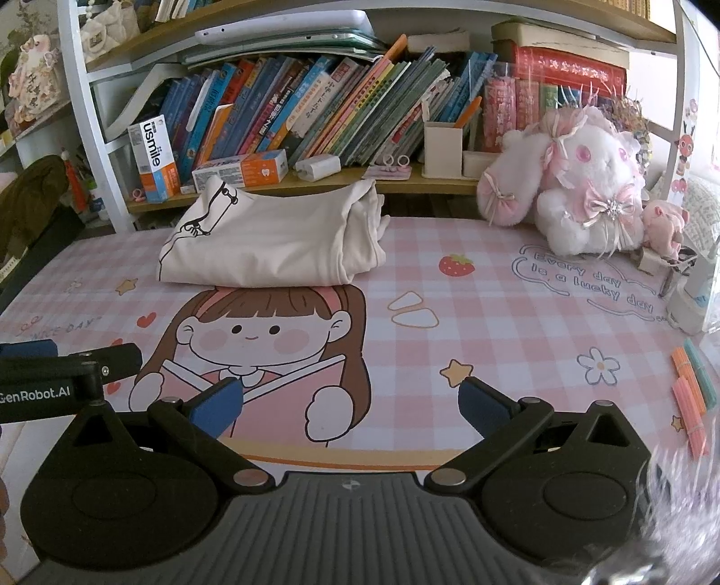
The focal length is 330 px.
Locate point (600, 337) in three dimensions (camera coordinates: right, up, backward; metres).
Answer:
(0.226, -0.033, -0.240)

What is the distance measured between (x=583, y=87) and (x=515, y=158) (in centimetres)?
19.9

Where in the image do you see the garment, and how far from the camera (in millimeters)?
[275, 242], 334 millimeters

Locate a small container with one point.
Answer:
(689, 301)

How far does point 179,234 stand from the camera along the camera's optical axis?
340 mm

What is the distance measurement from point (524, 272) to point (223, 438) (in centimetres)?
31.9

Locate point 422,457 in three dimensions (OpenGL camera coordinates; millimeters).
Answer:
(45, -97, -189)

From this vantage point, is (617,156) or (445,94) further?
(445,94)

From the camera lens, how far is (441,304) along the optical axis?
0.295m

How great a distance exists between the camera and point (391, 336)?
0.271 meters

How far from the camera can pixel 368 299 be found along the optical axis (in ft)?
1.012

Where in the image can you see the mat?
(494,314)

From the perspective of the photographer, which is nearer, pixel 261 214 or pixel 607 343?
pixel 607 343

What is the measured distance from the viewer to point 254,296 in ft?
1.081

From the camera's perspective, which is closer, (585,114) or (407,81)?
(585,114)

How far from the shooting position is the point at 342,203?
357 millimetres

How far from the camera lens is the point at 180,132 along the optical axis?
47.4cm

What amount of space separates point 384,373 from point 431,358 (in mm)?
39

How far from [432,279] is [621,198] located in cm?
25.5

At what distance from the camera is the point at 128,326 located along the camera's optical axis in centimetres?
31.0
